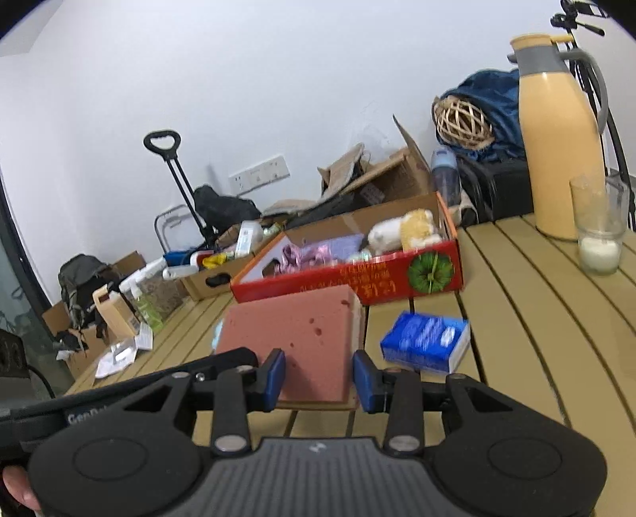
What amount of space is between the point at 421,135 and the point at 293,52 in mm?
559

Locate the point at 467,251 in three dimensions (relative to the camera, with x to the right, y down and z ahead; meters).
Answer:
(0.226, -0.055, 0.410)

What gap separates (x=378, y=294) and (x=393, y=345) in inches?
4.40

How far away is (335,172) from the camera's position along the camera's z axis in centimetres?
75.7

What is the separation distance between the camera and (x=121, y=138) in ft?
3.579

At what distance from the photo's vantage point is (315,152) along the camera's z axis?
1015 millimetres

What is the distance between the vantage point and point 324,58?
2.695ft

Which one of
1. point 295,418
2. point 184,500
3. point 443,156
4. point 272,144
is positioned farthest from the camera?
point 272,144

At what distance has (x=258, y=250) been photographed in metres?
0.595

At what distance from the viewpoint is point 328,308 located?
0.160m

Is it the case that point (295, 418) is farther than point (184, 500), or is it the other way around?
point (295, 418)

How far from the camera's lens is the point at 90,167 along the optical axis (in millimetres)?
1189

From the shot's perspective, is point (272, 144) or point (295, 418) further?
point (272, 144)

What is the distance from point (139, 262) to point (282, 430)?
1.532 meters

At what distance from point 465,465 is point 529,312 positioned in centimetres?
28.2

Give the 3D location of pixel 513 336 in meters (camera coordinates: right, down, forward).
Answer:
(0.187, 0.048, 0.238)

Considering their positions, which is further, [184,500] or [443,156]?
[443,156]

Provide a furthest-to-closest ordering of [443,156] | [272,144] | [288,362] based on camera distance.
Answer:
1. [272,144]
2. [443,156]
3. [288,362]

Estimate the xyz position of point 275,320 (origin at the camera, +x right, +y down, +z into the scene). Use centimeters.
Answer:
(-2.5, 1.9, 17.1)

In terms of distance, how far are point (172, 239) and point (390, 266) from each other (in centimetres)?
129.9

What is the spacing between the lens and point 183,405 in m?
0.073

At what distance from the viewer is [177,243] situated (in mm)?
1335

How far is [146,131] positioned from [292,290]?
4.113ft
